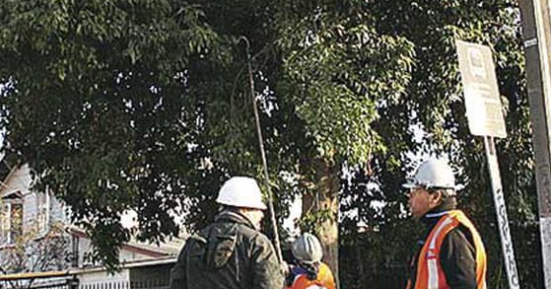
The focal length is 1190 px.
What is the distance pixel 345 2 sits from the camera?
1256 centimetres

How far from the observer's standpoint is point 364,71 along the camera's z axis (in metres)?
12.5

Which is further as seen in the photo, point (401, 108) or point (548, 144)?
point (401, 108)

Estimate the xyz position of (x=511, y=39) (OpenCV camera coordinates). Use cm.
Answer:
(274, -122, 1403)

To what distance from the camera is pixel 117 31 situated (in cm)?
1208

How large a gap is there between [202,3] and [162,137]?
179 centimetres

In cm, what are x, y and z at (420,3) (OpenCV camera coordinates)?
(161, -157, 1337)

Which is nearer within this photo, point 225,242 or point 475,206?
point 225,242

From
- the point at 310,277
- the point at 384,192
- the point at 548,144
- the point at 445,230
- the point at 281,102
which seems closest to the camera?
the point at 445,230

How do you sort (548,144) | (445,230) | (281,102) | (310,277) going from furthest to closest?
(281,102), (548,144), (310,277), (445,230)

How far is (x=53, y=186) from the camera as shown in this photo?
15.1 meters

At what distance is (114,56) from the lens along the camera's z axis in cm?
1276

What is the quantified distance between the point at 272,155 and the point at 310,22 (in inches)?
69.8

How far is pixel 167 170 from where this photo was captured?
14.4 meters

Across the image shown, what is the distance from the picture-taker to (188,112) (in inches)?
539

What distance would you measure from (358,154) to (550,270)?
215 centimetres

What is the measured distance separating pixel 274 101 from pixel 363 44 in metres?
1.80

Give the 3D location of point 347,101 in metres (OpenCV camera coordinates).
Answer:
(0.72, -0.43, 11.98)

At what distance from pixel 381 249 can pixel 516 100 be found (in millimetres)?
3190

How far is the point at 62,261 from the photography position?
34028mm

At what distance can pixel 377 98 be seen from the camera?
12566 millimetres

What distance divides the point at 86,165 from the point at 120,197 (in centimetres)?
55

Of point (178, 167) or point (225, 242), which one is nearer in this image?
point (225, 242)
